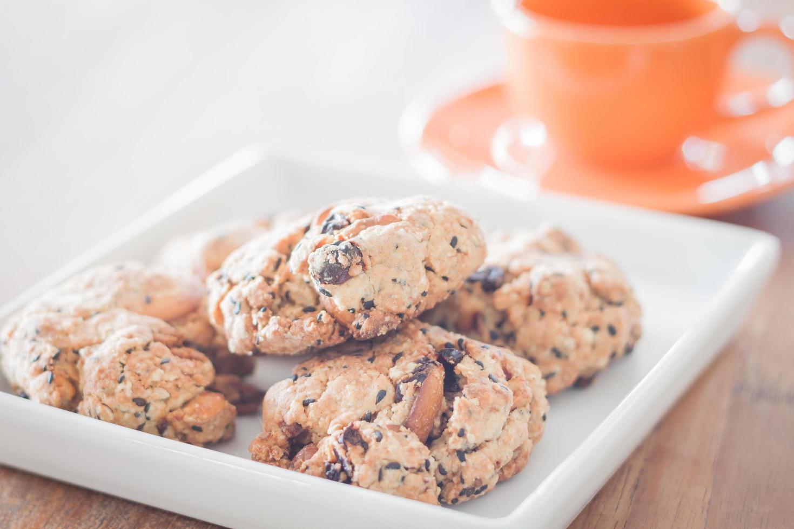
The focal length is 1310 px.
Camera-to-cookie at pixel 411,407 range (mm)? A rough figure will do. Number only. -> 290
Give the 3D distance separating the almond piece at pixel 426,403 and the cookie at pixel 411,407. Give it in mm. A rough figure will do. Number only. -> 3
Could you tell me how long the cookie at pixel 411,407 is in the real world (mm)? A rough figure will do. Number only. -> 63
